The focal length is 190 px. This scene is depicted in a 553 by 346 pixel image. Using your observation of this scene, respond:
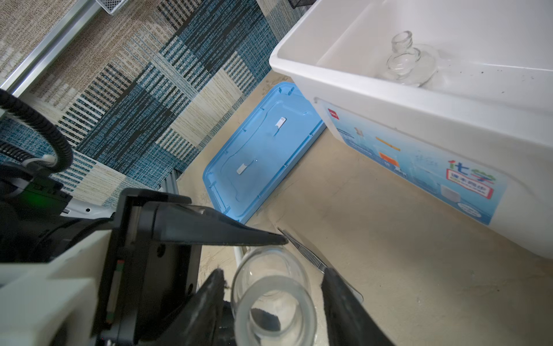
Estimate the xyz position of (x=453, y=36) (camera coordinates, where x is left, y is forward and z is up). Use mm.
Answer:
(-249, 269, 174)

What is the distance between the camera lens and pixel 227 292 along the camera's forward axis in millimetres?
325

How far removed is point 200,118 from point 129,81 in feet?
0.695

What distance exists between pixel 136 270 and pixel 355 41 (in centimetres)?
35.4

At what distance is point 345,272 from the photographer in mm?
244

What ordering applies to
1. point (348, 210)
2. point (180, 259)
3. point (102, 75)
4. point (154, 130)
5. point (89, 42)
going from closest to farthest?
point (180, 259) < point (348, 210) < point (89, 42) < point (102, 75) < point (154, 130)

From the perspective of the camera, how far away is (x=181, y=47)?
1.879 feet

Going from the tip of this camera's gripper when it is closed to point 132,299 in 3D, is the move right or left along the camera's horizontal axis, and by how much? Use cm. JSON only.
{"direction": "left", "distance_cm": 7.4}

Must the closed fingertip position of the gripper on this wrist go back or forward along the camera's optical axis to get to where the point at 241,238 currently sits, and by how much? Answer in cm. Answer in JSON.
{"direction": "forward", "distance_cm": 2.5}

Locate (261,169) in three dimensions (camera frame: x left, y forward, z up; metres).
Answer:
(0.025, 0.420, 0.001)

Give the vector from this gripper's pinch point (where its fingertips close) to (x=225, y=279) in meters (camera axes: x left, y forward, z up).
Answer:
(0.083, 0.248, -0.130)

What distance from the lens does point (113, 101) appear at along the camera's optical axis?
553mm

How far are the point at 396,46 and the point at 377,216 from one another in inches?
8.46

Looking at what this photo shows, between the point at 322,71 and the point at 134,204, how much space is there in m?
0.175

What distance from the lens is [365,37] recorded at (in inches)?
11.49

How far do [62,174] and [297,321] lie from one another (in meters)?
0.793

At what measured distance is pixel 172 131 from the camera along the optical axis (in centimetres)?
66.1

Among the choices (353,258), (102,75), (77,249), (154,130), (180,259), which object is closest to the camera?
(77,249)

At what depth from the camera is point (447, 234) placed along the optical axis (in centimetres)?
20.7

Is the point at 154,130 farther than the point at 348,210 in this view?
Yes

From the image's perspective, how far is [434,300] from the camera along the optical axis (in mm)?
190

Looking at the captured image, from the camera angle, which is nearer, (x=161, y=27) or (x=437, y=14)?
(x=437, y=14)

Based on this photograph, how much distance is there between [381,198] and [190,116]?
24.66 inches

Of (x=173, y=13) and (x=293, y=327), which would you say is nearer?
(x=293, y=327)

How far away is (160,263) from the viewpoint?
118 mm

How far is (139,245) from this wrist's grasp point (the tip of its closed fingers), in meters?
0.076

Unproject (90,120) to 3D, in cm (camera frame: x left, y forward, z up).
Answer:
(51.5, 54.7, 13.3)
